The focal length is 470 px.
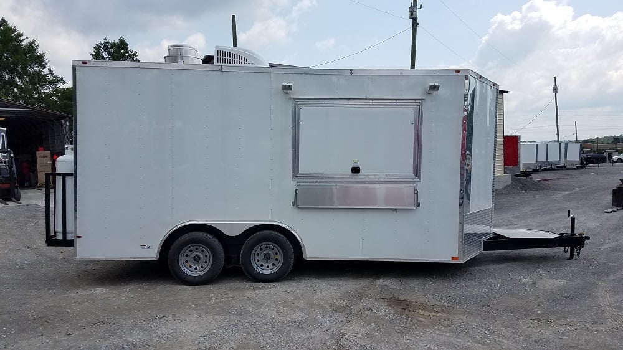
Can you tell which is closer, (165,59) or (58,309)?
(58,309)

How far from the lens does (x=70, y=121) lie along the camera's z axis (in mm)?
26016

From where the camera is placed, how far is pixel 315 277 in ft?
22.9

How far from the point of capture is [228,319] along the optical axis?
5.26 m

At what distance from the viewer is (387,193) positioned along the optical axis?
21.3 feet

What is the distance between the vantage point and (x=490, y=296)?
6.18 m

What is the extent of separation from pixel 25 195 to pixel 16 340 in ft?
56.1

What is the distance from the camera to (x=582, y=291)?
250 inches

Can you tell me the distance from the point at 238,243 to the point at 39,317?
2522 millimetres

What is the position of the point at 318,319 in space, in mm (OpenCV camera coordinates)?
(81, 1621, 5285)

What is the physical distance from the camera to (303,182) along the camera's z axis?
649cm

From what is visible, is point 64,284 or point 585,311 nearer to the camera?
point 585,311

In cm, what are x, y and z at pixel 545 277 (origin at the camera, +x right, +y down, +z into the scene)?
(350, 153, 703)

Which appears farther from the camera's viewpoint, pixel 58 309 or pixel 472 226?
pixel 472 226

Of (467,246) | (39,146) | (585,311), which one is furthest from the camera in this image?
(39,146)

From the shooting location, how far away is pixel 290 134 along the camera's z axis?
6484mm

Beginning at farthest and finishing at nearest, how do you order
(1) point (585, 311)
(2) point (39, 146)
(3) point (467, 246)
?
(2) point (39, 146) → (3) point (467, 246) → (1) point (585, 311)

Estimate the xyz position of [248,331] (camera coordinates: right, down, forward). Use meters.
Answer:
(-0.66, 1.64, 4.94)

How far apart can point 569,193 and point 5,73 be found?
44.8 meters

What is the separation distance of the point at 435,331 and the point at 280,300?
1.94m

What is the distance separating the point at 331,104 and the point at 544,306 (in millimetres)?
3722

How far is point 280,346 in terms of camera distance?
4.57 metres

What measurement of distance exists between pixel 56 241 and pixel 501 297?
242 inches
